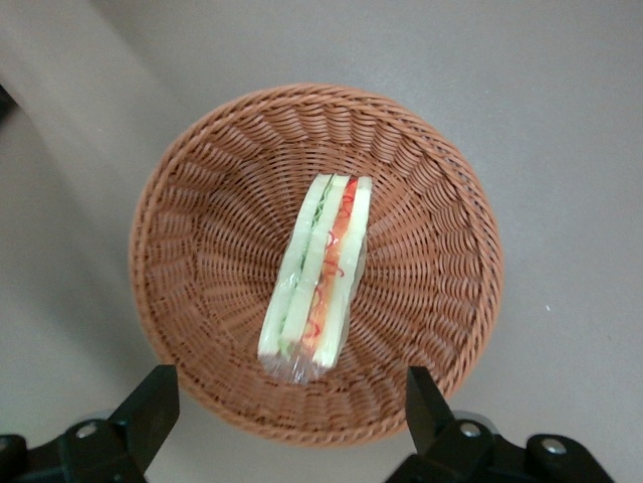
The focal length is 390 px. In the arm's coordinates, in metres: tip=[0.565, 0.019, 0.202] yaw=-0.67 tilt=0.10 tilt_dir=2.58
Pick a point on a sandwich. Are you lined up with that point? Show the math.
Sandwich: at (319, 277)
Going straight down, the gripper lands at: (317, 306)
Error right in the picture ≈ 0.000 m
Error up in the picture ≈ 0.015 m
Picture right, in the arm's axes = (cos(yaw), sin(yaw)) = (cos(-0.67), sin(-0.67)) = (0.784, -0.621)
Picture up, in the arm's axes = (-sin(yaw), cos(yaw)) = (0.621, 0.784)
Move = error right × picture right + error up × picture up = 0.000 × (0.784, -0.621) + 0.015 × (0.621, 0.784) = (0.009, 0.012) m
New position = tip + move = (0.565, 0.019) + (0.009, 0.012) = (0.574, 0.031) m
Distance to move = √(0.009² + 0.012²) = 0.015 m
Lined up (within 0.02 m)? 0.015 < 0.02, so yes
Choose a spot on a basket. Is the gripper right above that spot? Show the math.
Basket: at (201, 253)
Going straight down, the gripper lands at: (317, 306)
Error right in the picture ≈ -0.117 m
Error up in the picture ≈ 0.014 m
Picture right, in the arm's axes = (cos(yaw), sin(yaw)) = (cos(-0.67), sin(-0.67)) = (0.784, -0.621)
Picture up, in the arm's axes = (-sin(yaw), cos(yaw)) = (0.621, 0.784)
Move = error right × picture right + error up × picture up = -0.117 × (0.784, -0.621) + 0.014 × (0.621, 0.784) = (-0.083, 0.084) m
New position = tip + move = (0.565, 0.019) + (-0.083, 0.084) = (0.482, 0.103) m
Distance to move = √((-0.083)² + 0.084²) = 0.118 m
Lined up (within 0.02 m)? 0.118 ≥ 0.02, so no
